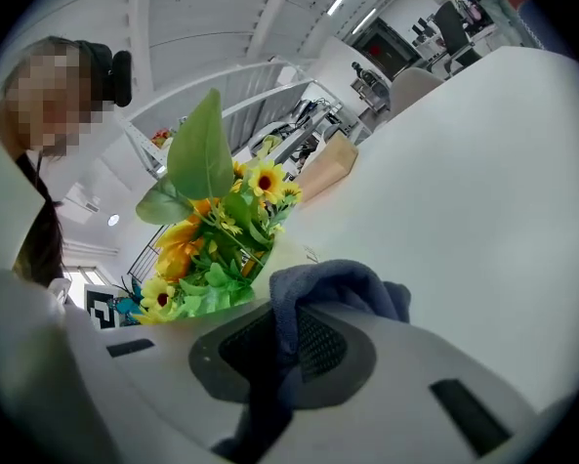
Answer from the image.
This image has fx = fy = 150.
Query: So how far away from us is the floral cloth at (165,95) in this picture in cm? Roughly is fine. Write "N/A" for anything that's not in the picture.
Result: N/A
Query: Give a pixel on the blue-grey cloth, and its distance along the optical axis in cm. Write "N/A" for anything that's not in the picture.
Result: (335,289), 10cm
